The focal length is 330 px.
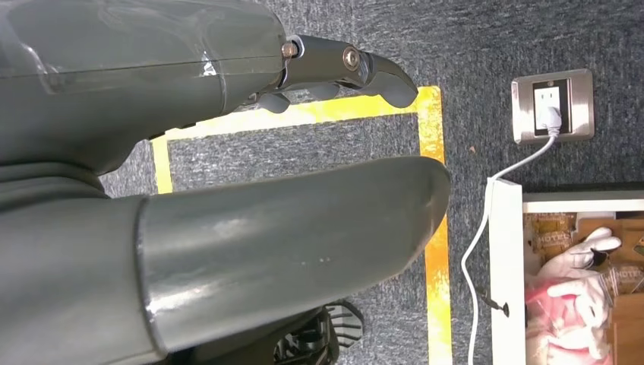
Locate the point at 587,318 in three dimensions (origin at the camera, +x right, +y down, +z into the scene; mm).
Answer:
(460, 232, 564)

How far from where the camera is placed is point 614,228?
23.53 inches

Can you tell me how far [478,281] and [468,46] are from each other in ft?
1.626

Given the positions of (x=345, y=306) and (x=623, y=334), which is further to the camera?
(x=345, y=306)

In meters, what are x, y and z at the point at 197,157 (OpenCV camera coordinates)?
(-0.347, -0.078, 0.918)

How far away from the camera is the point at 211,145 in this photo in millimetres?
901

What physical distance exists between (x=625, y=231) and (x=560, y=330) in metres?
0.216

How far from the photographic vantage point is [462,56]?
0.681 m

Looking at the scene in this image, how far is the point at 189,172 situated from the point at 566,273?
91.3 cm

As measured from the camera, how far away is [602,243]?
0.587 meters

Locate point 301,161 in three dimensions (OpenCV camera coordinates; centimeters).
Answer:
(-5.2, -5.8, 81.7)

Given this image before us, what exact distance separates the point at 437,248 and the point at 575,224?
10.17 inches

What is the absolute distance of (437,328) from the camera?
739mm

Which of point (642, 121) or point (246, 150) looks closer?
point (642, 121)

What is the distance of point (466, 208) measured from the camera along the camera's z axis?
27.54 inches

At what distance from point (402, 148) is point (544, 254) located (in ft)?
1.146

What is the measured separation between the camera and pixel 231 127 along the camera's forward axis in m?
0.876

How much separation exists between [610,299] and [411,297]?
1.171ft

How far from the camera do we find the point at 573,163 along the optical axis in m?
0.629

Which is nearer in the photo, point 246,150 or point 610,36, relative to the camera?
point 610,36

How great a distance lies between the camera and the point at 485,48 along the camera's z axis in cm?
66.5
